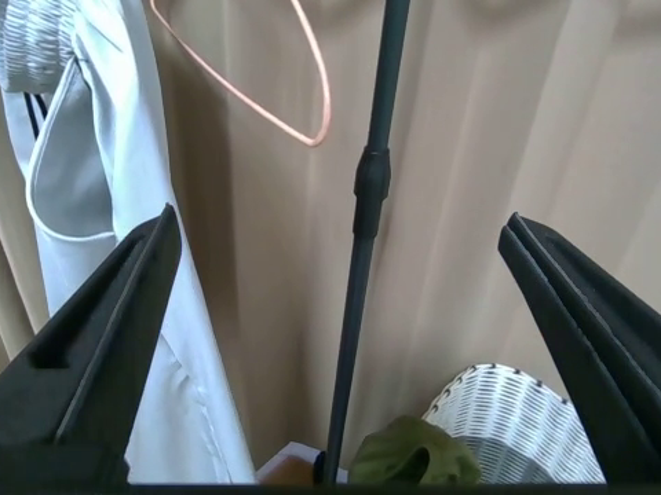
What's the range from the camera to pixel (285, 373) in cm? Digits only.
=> 92.9
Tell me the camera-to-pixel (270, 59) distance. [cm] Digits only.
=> 57.1
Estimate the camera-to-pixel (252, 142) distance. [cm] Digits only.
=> 62.5
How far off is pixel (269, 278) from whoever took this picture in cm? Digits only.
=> 76.7
